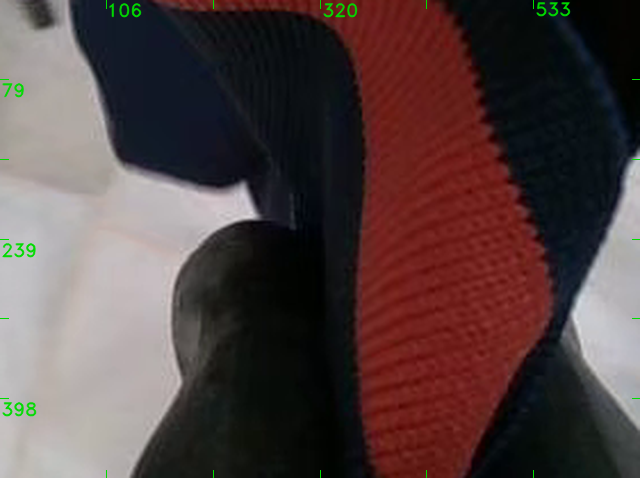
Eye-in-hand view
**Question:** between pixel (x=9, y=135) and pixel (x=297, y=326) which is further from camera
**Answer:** Pixel (x=9, y=135).

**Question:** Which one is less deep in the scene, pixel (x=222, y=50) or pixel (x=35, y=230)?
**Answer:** Pixel (x=222, y=50).

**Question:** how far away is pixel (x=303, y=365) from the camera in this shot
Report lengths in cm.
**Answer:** Around 6.6 centimeters.

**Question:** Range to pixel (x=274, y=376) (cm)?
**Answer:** Around 6.4 centimeters.

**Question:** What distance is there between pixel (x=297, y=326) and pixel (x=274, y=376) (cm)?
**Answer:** Around 0.7 centimeters.

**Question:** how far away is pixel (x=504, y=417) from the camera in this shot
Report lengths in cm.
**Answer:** Around 5.8 centimeters.

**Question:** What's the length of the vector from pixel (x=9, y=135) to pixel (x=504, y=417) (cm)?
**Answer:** Around 87.5 centimeters.

